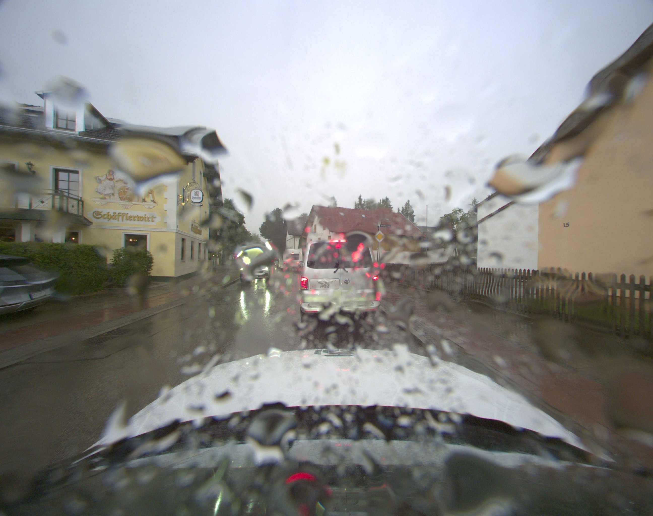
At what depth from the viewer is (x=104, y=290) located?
10292 millimetres

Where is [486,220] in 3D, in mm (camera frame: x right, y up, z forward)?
(12725, 2953, 20033)

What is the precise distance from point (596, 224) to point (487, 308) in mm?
3785

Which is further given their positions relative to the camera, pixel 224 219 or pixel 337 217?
pixel 337 217

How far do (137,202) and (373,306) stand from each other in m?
13.7

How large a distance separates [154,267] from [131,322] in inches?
311

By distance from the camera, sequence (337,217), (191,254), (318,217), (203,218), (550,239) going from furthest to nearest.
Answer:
(318,217)
(337,217)
(203,218)
(191,254)
(550,239)

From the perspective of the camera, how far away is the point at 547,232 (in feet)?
25.4

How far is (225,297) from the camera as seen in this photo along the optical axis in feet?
32.1

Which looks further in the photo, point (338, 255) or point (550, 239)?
point (550, 239)

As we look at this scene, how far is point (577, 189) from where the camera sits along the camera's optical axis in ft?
23.0

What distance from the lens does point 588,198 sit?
6.75 m

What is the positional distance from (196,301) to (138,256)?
4.87 m

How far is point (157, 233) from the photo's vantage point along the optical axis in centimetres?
1288

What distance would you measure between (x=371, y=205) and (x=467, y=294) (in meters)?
9.11

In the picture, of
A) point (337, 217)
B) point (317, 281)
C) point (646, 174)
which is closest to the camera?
point (317, 281)

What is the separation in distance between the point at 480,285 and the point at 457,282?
3.54ft

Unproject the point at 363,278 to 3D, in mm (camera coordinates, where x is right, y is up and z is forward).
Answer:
(728, -474, 5433)

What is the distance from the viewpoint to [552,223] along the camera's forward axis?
7602mm

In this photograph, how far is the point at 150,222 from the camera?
1278 centimetres

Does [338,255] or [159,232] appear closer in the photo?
[338,255]

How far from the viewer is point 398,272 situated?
12846 mm

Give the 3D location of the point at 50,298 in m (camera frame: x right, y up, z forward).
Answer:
(-7.34, -1.09, 6.38)
